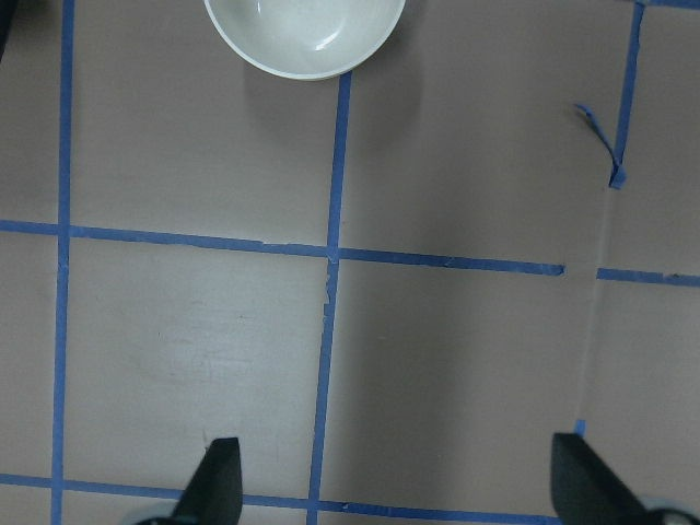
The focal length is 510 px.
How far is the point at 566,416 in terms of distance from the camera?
468mm

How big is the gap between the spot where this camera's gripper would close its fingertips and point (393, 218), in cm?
30.4

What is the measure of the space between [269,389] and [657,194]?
0.387 m

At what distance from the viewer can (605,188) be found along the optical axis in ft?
1.455

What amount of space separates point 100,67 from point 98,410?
0.305m

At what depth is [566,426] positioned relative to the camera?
0.469m

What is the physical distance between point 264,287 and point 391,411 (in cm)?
16.3

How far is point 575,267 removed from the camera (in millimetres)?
451

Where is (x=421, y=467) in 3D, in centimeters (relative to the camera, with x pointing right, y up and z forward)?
(6.4, -18.9, 47.3)

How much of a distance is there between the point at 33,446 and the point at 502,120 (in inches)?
20.40

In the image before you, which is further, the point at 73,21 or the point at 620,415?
the point at 620,415

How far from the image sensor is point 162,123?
1.435ft

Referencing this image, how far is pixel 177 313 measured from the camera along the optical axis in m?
0.456

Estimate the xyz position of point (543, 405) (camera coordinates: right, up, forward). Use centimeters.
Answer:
(17.5, -12.9, 46.7)

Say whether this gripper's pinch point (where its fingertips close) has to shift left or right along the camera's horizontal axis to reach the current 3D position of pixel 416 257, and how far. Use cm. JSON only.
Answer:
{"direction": "right", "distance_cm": 4.4}

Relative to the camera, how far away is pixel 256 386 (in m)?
0.464

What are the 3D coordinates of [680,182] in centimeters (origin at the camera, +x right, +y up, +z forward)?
(28.7, 7.2, 44.3)

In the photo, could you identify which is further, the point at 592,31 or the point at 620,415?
the point at 620,415

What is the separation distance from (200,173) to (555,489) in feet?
1.254

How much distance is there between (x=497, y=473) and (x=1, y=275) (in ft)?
1.594

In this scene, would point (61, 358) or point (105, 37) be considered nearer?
point (105, 37)

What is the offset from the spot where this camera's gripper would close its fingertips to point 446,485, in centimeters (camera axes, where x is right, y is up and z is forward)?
(7.6, -14.9, 31.5)

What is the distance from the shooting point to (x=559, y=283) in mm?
453

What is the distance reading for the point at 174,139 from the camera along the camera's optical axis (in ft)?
1.440

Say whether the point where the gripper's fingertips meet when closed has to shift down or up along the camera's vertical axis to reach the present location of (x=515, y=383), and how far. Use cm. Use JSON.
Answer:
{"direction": "down", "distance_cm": 5.1}
